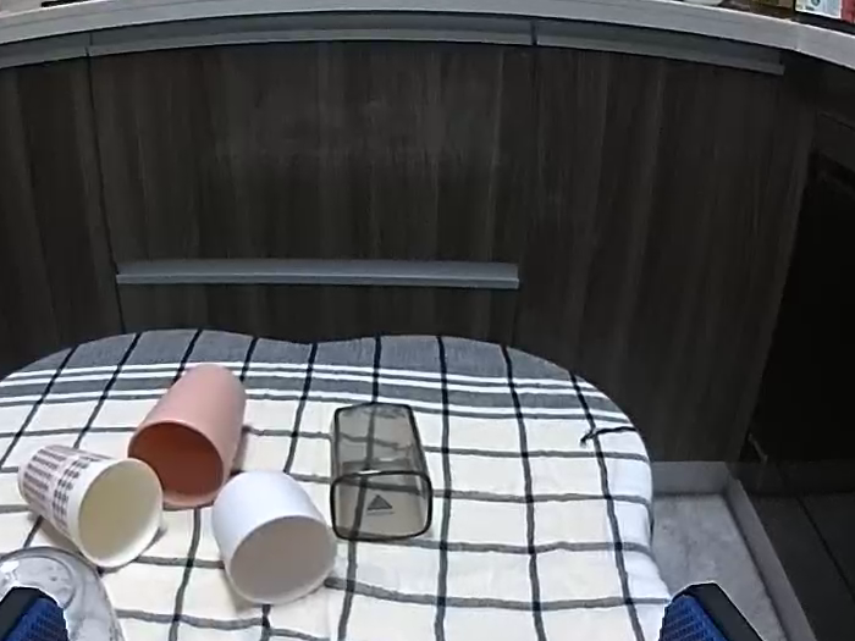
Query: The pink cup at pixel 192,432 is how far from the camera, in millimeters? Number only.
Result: 518
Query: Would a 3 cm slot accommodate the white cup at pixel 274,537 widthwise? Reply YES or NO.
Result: NO
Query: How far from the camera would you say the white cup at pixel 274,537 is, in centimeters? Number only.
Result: 42.5
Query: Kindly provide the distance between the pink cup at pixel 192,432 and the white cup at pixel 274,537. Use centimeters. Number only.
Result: 12.7
